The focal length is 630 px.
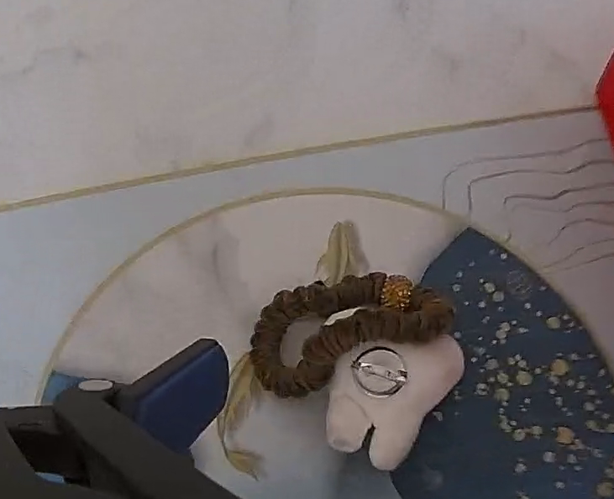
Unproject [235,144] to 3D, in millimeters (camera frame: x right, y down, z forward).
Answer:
(-35, -49, 296)

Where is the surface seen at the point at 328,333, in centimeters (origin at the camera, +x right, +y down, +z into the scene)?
(0.7, 2.9, 21.8)

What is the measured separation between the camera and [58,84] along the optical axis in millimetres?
316

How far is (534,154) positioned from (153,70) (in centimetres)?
20.2

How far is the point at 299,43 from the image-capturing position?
32.4 centimetres

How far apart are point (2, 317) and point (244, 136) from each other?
14.3cm

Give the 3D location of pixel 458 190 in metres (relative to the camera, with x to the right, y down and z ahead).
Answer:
(0.069, -0.027, 0.282)

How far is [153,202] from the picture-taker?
28.3cm

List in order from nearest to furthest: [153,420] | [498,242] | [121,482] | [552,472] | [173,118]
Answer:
[121,482] → [153,420] → [552,472] → [498,242] → [173,118]

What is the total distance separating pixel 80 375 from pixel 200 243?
78 millimetres

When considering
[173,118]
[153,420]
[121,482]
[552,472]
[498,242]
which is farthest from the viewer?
[173,118]

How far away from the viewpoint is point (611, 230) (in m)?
0.270

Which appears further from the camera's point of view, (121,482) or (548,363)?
(548,363)

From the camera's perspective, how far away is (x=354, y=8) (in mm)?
336

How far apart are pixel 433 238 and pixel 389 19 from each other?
0.137 metres

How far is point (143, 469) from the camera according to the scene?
3.06 inches

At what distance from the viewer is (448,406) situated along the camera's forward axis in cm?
23.8

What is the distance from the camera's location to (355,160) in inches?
11.44

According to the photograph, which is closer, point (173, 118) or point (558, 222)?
point (558, 222)

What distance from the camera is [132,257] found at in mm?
271

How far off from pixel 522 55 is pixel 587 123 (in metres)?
0.055

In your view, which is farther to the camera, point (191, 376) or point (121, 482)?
point (191, 376)

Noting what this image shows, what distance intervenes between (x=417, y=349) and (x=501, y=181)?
0.106 meters
